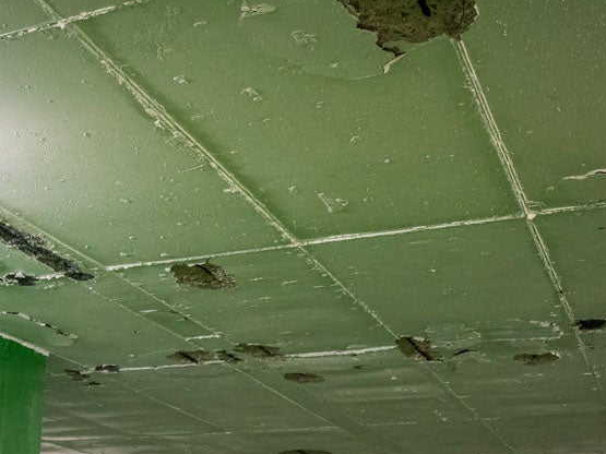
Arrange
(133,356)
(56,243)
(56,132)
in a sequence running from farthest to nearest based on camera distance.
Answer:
(133,356), (56,243), (56,132)

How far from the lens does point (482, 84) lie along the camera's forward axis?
230 centimetres

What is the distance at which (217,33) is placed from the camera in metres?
2.07

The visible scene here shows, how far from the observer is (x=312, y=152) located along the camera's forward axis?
2.58m

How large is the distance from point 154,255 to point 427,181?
1046 mm

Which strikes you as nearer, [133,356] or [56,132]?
[56,132]

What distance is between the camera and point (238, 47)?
2124 mm

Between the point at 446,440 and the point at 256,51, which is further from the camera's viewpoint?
the point at 446,440

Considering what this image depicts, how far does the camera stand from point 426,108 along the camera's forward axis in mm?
2404

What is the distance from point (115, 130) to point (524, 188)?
47.5 inches

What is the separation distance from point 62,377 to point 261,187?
2.60 m

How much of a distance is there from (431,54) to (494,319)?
6.66 ft

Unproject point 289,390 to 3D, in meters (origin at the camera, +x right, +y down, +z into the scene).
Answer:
(-0.08, 0.92, 5.16)

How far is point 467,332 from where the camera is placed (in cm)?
417

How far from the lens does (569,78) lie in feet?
7.52

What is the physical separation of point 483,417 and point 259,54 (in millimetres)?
4201

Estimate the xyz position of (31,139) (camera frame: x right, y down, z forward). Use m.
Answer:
(-0.74, -0.24, 2.47)

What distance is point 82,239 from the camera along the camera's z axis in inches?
124

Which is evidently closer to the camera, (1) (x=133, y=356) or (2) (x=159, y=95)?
(2) (x=159, y=95)

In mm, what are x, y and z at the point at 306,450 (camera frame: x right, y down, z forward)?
(21, 1698, 6959)

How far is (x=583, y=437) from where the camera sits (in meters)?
6.40

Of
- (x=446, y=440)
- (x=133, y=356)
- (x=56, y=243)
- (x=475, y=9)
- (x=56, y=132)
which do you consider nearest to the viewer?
(x=475, y=9)

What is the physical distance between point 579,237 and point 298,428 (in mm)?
3402
